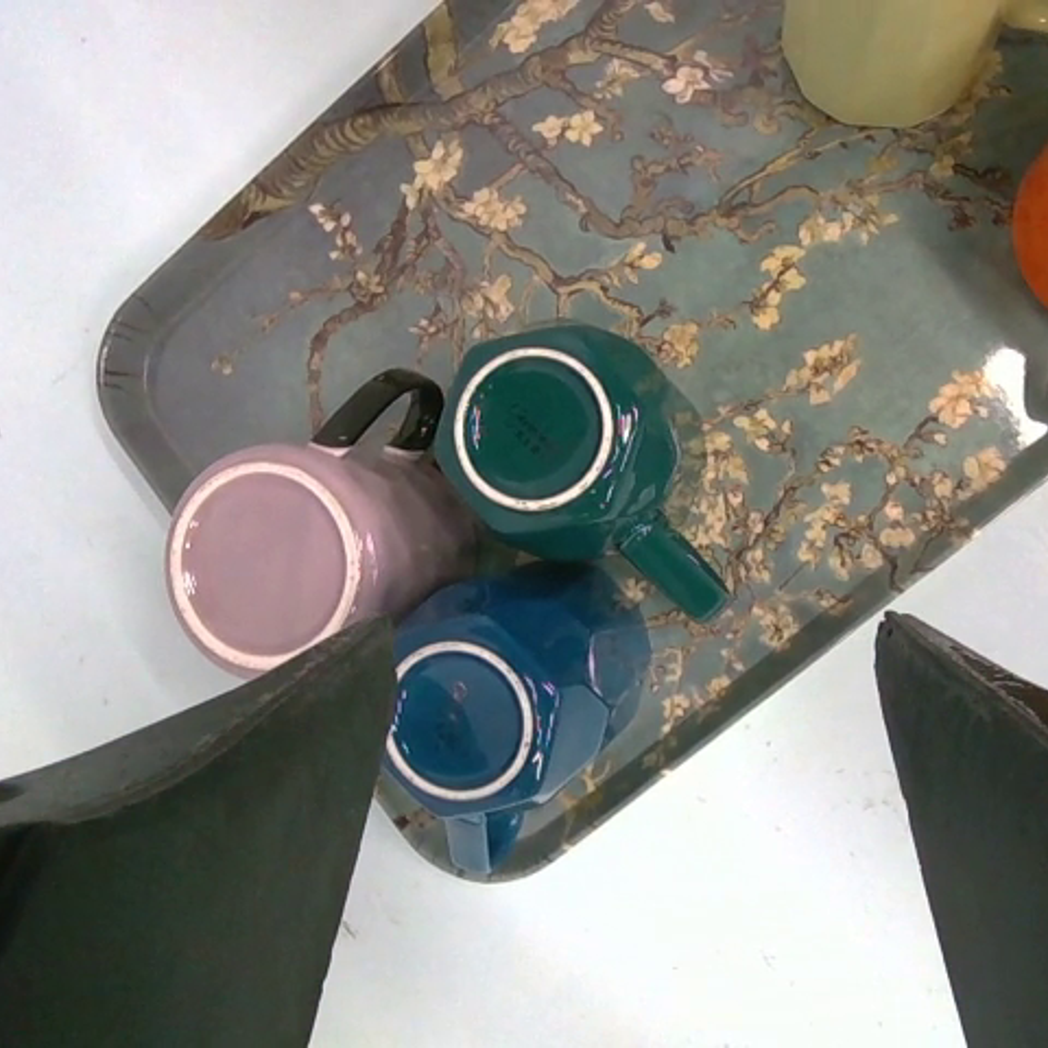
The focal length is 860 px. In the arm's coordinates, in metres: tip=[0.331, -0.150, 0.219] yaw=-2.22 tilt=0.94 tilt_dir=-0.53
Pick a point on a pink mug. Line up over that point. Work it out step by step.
Pink mug: pixel (295, 540)
Where the gripper would land: (708, 600)
Offset right in the picture: about -0.135 m
Offset up in the picture: about 0.023 m
Picture right, in the arm's axes = (cos(yaw), sin(yaw)) = (cos(-2.22), sin(-2.22)) = (-0.605, -0.797)
Picture up, in the arm's axes = (-sin(yaw), cos(yaw)) = (0.797, -0.605)
Move = offset right * picture right + offset up * picture up = -0.135 * (-0.605, -0.797) + 0.023 * (0.797, -0.605) = (0.100, 0.094) m
Target = tip + move = (0.331, -0.150) + (0.100, 0.094) = (0.431, -0.056) m
Length of the move = sqrt(0.100^2 + 0.094^2) = 0.137 m
Lined up before the move (within 0.02 m)? 0.137 >= 0.02, so no
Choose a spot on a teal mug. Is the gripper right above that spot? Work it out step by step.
Teal mug: pixel (566, 435)
Where the gripper would land: (708, 600)
Offset right in the picture: about -0.035 m
Offset up in the picture: about 0.050 m
Picture right, in the arm's axes = (cos(yaw), sin(yaw)) = (cos(-2.22), sin(-2.22)) = (-0.605, -0.797)
Picture up, in the arm's axes = (-sin(yaw), cos(yaw)) = (0.797, -0.605)
Move = offset right * picture right + offset up * picture up = -0.035 * (-0.605, -0.797) + 0.050 * (0.797, -0.605) = (0.061, -0.002) m
Target = tip + move = (0.331, -0.150) + (0.061, -0.002) = (0.392, -0.152) m
Length of the move = sqrt(0.061^2 + (-0.002)^2) = 0.061 m
Lined up (within 0.02 m)? 0.061 >= 0.02, so no
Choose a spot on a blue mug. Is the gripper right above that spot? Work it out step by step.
Blue mug: pixel (522, 664)
Where the gripper would land: (708, 600)
Offset right in the picture: about -0.049 m
Offset up in the picture: about -0.016 m
Picture right, in the arm's axes = (cos(yaw), sin(yaw)) = (cos(-2.22), sin(-2.22)) = (-0.605, -0.797)
Picture up, in the arm's axes = (-sin(yaw), cos(yaw)) = (0.797, -0.605)
Move = offset right * picture right + offset up * picture up = -0.049 * (-0.605, -0.797) + (-0.016) * (0.797, -0.605) = (0.017, 0.049) m
Target = tip + move = (0.331, -0.150) + (0.017, 0.049) = (0.348, -0.101) m
Length of the move = sqrt(0.017^2 + 0.049^2) = 0.052 m
Lined up (within 0.02 m)? 0.052 >= 0.02, so no
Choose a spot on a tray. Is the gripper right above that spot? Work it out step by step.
Tray: pixel (621, 164)
Where the gripper would land: (708, 600)
Offset right in the picture: about -0.038 m
Offset up in the picture: about 0.181 m
Picture right, in the arm's axes = (cos(yaw), sin(yaw)) = (cos(-2.22), sin(-2.22)) = (-0.605, -0.797)
Picture up, in the arm's axes = (-sin(yaw), cos(yaw)) = (0.797, -0.605)
Move = offset right * picture right + offset up * picture up = -0.038 * (-0.605, -0.797) + 0.181 * (0.797, -0.605) = (0.167, -0.079) m
Target = tip + move = (0.331, -0.150) + (0.167, -0.079) = (0.498, -0.229) m
Length of the move = sqrt(0.167^2 + (-0.079)^2) = 0.185 m
Lined up (within 0.02 m)? 0.185 >= 0.02, so no
